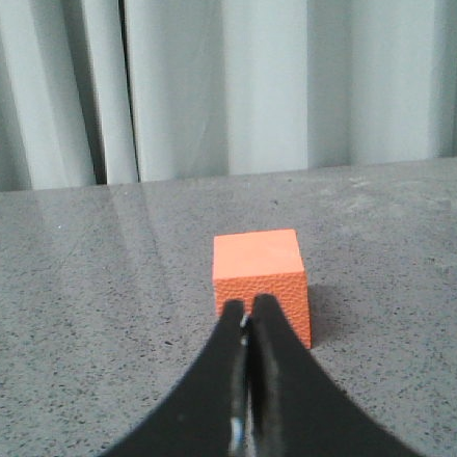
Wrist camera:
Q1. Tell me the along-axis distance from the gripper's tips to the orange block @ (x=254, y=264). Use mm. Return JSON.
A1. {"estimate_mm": 194}

